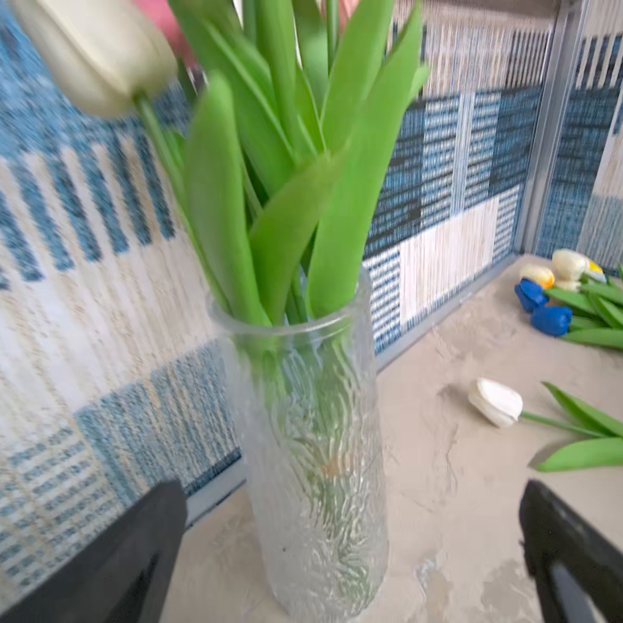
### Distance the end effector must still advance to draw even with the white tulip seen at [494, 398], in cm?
17.8 centimetres

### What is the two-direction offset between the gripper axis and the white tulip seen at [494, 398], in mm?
133 millimetres to the right, 125 millimetres down

